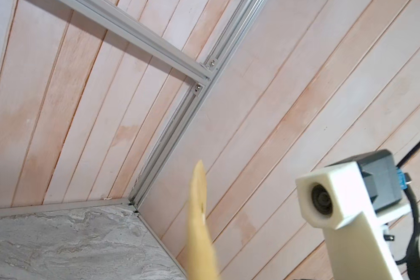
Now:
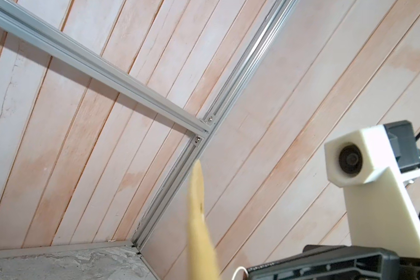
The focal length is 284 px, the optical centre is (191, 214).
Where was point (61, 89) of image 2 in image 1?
[38, 24]
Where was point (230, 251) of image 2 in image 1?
[231, 210]
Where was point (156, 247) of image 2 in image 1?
[154, 205]
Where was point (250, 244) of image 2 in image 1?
[252, 203]
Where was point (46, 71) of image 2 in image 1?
[17, 1]
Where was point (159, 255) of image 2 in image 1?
[158, 213]
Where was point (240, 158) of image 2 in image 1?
[244, 109]
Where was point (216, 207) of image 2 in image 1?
[217, 163]
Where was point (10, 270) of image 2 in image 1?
out of view
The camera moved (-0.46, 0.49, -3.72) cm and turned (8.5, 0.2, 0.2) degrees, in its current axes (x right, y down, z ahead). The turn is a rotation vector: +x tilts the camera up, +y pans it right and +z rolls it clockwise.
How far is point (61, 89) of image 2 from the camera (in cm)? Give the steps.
Match in image 1: (38, 24)
Lens distortion: small, but non-square pixels can throw off triangulation
Depth ≈ 47.6 cm
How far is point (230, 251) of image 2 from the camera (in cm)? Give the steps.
Match in image 1: (231, 210)
Lens distortion: small
Without the rotation = (231, 210) rotated by (-8.5, -0.2, -0.2) degrees = (230, 252)
Disparity in y = 252 - 251 = 1 px, too small to triangulate
Depth ≈ 75.8 cm
